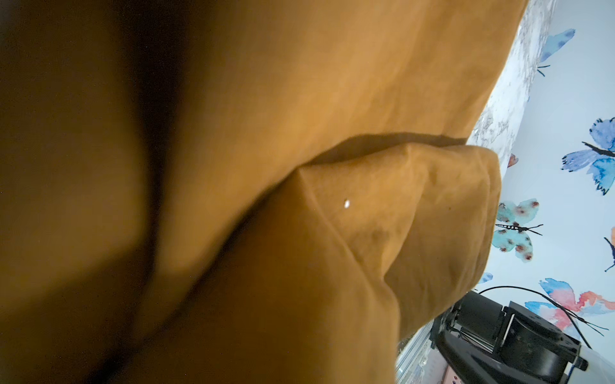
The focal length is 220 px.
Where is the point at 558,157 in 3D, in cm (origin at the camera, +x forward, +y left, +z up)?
(50.0, -57.6, 8.5)

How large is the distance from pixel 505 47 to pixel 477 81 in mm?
20

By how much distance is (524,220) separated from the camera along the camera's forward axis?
55.8 cm

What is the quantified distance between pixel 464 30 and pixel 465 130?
47mm

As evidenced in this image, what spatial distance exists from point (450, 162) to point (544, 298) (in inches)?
29.42

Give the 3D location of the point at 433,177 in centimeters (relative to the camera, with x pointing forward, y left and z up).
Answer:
(10.3, -5.9, 0.8)

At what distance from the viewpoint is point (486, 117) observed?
26.4cm

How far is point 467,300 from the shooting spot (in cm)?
37.1

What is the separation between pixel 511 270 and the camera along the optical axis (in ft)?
1.949

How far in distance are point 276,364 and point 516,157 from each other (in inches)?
29.17

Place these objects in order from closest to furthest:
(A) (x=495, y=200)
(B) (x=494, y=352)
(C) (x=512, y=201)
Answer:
(A) (x=495, y=200), (B) (x=494, y=352), (C) (x=512, y=201)

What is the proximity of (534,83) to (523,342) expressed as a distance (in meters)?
0.538

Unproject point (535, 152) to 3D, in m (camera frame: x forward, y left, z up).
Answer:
(0.524, -0.548, 0.100)

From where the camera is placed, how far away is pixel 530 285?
571mm

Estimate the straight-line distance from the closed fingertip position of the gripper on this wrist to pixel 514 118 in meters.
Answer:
0.549

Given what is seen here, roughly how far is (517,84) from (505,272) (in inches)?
19.58

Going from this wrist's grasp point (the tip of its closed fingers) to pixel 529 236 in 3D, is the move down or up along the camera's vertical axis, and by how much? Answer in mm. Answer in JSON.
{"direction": "down", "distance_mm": 49}

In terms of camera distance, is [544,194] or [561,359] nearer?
[561,359]

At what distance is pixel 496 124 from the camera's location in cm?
31.2

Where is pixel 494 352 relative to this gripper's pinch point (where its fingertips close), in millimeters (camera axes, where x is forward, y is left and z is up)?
(237, -285, -176)

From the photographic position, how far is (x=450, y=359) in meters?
0.131

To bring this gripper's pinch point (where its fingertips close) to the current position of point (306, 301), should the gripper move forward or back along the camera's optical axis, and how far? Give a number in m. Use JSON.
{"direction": "back", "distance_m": 0.041}

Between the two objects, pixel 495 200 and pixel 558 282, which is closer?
pixel 495 200

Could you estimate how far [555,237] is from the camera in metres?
0.524

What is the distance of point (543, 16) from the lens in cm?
34.9

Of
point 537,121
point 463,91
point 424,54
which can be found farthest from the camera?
point 537,121

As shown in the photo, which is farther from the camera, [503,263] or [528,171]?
[503,263]
